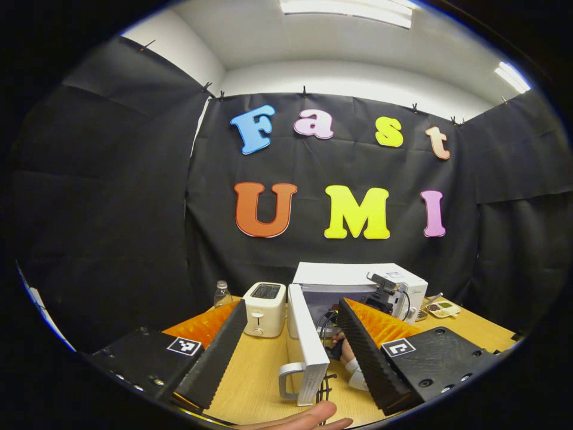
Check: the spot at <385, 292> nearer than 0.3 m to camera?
No.
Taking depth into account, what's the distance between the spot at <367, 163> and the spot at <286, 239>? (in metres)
About 0.59 m.
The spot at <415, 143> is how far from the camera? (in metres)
It's about 0.85 m away.
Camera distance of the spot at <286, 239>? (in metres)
Roughly 0.85 m from the viewpoint.
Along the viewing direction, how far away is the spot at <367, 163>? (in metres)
That's 0.87 m.
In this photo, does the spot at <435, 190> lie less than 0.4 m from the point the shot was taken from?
No.
